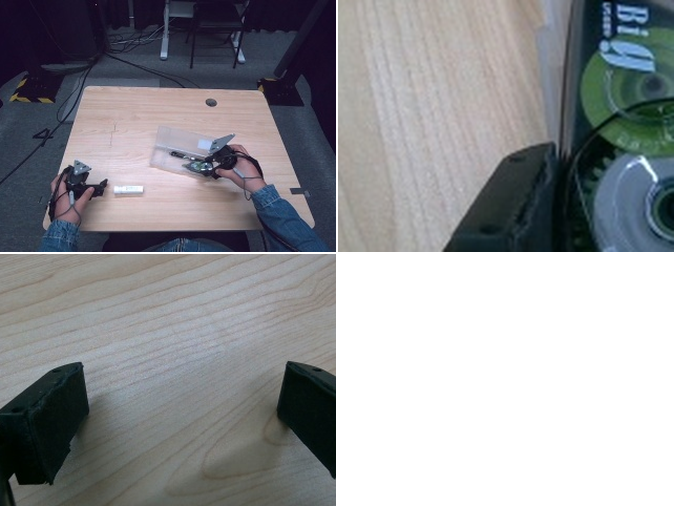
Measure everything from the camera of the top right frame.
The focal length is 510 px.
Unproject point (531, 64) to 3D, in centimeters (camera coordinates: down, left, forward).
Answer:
(-1.7, -0.8, 14.3)

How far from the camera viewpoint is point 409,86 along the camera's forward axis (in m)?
0.149

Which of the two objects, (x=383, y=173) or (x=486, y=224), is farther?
(x=383, y=173)

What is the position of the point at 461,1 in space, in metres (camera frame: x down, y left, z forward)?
(-0.035, 0.012, 0.155)

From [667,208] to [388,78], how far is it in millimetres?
93

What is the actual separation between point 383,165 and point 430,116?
1.7 centimetres

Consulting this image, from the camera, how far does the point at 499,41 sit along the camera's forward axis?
148 millimetres

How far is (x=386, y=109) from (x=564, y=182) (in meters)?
0.071

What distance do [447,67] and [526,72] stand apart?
0.022 meters

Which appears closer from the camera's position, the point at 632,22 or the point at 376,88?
the point at 632,22

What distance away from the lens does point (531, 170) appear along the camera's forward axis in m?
0.089

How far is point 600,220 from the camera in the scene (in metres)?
0.088

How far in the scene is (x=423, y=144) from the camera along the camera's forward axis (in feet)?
0.468

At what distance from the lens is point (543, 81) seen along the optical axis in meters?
0.141

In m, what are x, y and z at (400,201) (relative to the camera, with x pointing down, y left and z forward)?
(0.019, 0.026, 0.139)

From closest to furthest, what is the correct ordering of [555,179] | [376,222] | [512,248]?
[512,248] < [555,179] < [376,222]

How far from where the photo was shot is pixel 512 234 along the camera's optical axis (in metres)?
0.071

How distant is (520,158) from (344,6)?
91mm

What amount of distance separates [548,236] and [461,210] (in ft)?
0.160

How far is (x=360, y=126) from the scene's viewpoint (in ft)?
0.488

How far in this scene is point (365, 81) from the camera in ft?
0.501

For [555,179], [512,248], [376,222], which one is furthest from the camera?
[376,222]
